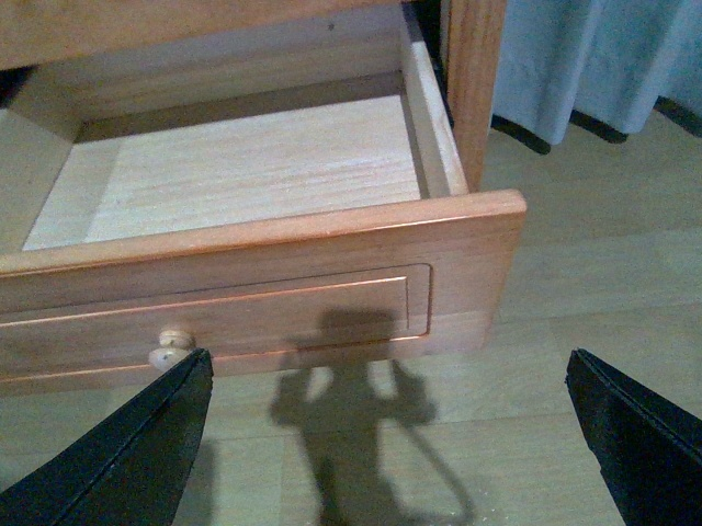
- lateral correction for the knob: left
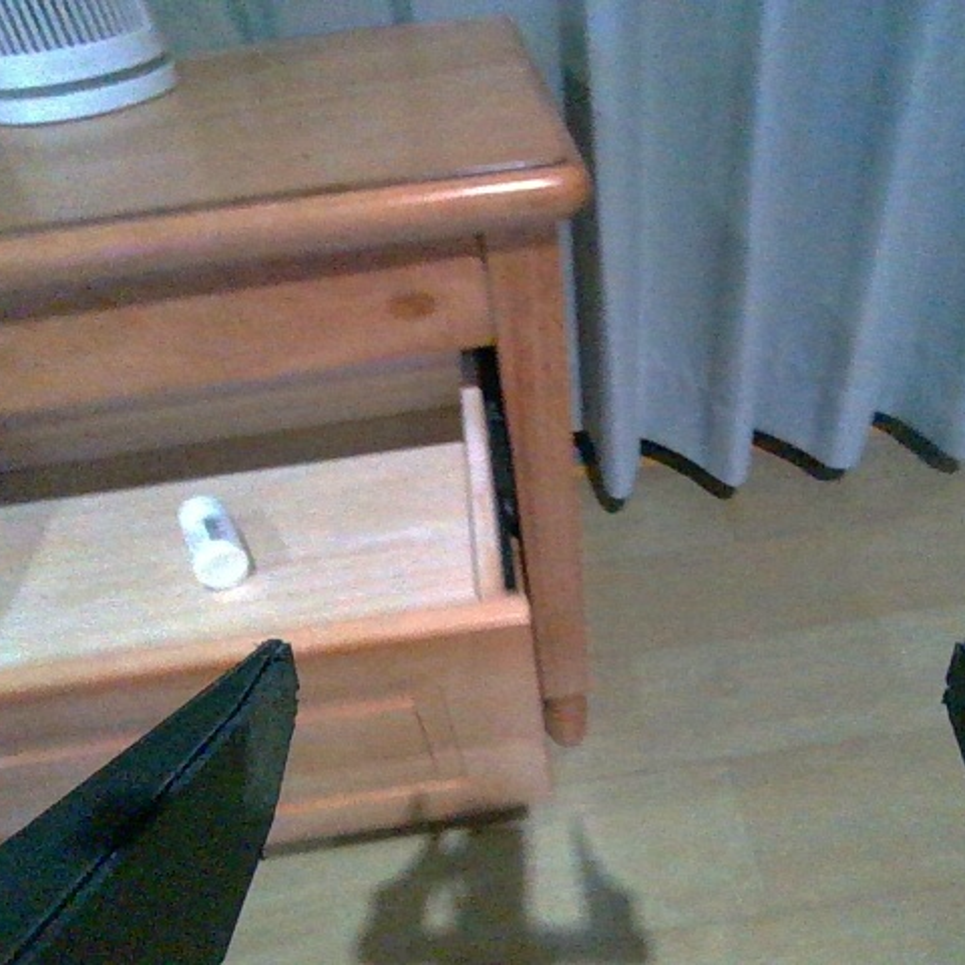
- lateral correction for the drawer at pixel (65, 628): left
